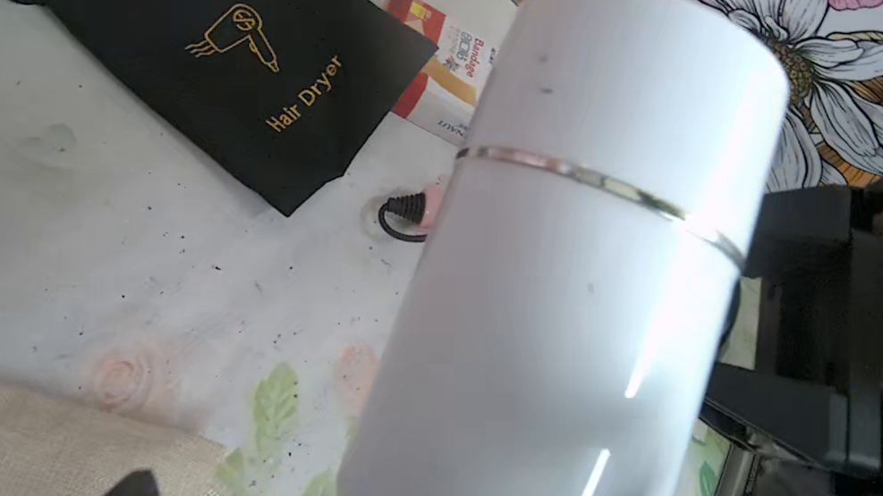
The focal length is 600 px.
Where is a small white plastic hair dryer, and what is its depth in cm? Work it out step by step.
Position in the image: (632, 192)
Edge pixels: (393, 331), (685, 445)
Span in the image = sqrt((685 - 393)^2 + (445 - 331)^2) = 313 px
Real span: about 5.4 cm
Depth = focal length * real span / span in the image = 600 * 5.4 / 313 = 10.4 cm
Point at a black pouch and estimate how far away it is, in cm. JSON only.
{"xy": [226, 29], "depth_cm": 51.0}
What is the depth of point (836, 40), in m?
0.654
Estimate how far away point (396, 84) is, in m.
0.512
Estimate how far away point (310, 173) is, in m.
0.477
